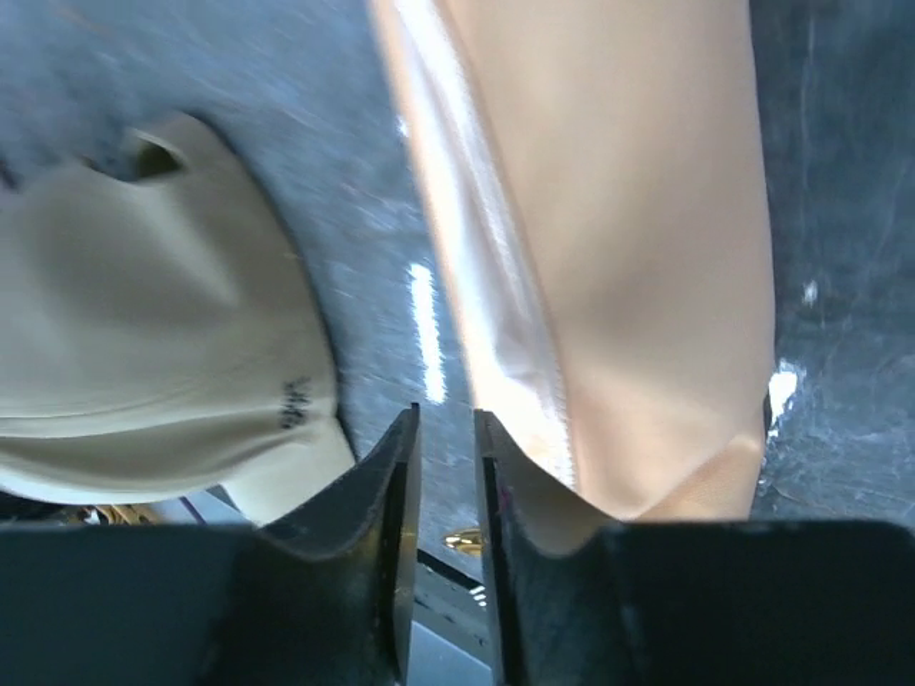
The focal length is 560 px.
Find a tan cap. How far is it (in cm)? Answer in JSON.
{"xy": [166, 365], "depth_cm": 19.8}
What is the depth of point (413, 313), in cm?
20.6
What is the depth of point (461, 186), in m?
0.141
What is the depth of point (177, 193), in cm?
18.9
